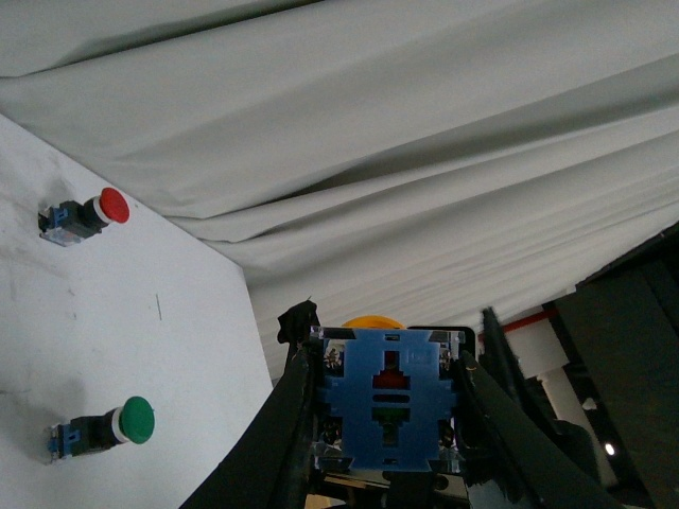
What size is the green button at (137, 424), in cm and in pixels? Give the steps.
Actual size ≈ 3.8 cm
Edge pixels: (137, 396), (137, 443)
Apparent size = 443 − 396 = 47 px
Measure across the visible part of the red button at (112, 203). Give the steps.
Actual size ≈ 3.7 cm
Edge pixels: (105, 187), (122, 222)
Apparent size = √((122 − 105)² + (222 − 187)²) = 39 px
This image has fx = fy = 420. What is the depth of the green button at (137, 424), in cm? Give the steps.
Depth = focal length × actual size / apparent size = 420 × 3.8 / 47 = 34.0 cm
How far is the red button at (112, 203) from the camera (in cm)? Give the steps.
Depth = focal length × actual size / apparent size = 420 × 3.7 / 39 = 39.8 cm
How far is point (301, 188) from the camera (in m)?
0.682
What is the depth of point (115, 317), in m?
0.477
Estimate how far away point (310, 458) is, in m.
0.087
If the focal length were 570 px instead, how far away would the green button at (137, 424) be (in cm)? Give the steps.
Depth = focal length × actual size / apparent size = 570 × 3.8 / 47 = 46.1 cm
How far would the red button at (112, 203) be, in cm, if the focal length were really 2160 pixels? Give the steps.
Depth = focal length × actual size / apparent size = 2160 × 3.7 / 39 = 204.9 cm
